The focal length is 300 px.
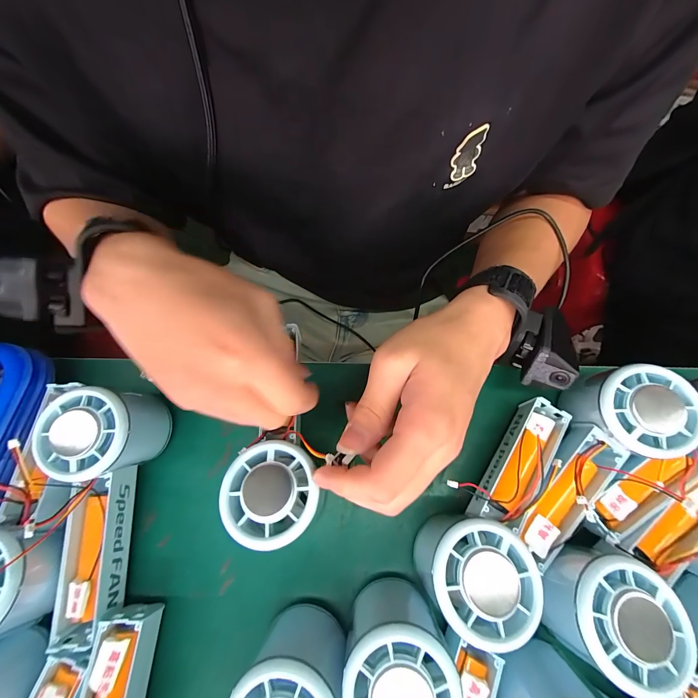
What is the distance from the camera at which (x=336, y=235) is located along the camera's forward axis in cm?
28.1

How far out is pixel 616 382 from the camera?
0.193 metres

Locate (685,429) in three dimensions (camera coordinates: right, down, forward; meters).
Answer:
(0.202, 0.048, 0.182)

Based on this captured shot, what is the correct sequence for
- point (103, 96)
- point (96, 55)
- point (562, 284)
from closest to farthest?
point (96, 55) → point (103, 96) → point (562, 284)

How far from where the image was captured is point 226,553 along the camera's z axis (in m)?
0.215

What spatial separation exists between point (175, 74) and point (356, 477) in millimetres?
244

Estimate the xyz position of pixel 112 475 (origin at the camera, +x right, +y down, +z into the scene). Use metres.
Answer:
(-0.155, 0.083, 0.198)

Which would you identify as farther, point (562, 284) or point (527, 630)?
point (562, 284)

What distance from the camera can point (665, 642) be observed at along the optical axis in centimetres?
14.9

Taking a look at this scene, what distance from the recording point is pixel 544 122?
0.194m

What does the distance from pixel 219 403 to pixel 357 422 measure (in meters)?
0.075

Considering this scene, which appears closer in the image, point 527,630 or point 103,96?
point 527,630

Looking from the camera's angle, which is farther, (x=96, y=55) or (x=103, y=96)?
(x=103, y=96)

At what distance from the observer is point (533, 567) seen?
0.536 feet

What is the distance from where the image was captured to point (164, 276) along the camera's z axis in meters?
0.162

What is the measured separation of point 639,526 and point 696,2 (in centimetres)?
27.9

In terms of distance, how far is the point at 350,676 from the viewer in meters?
0.149

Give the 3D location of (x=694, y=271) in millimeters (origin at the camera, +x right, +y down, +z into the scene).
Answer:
(424, -96, 372)

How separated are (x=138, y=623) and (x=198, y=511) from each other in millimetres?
63

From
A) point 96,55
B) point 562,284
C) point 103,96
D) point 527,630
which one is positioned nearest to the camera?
point 527,630

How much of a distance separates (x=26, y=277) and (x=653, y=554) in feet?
1.279

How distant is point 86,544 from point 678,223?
69.1 cm

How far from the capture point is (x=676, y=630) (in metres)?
0.151
